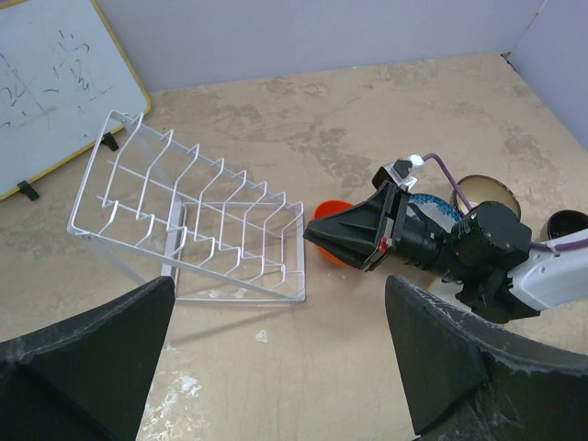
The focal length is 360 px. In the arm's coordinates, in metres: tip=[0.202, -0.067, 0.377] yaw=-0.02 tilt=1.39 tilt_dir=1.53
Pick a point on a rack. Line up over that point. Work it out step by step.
Rack: pixel (230, 236)
Going straight down, the gripper lands at: (262, 392)
Offset right in the picture ~ -0.059 m
Offset up in the picture ~ 0.224 m
Picture right, in the arm's axes = (cos(yaw), sin(yaw)) = (cos(-0.02), sin(-0.02)) = (1.000, -0.020)
Picture up, in the arm's axes = (-sin(yaw), cos(yaw)) = (0.020, 1.000)
Move = offset right * picture right + offset up * picture up = -0.059 * (1.000, -0.020) + 0.224 * (0.020, 1.000) = (-0.055, 0.225) m
Target = tip + move = (0.202, -0.067) + (-0.055, 0.225) = (0.147, 0.158) m
Distance to move = sqrt((-0.055)**2 + 0.225**2) = 0.232 m
Already lined up (within 0.02 m)? 0.232 >= 0.02, so no
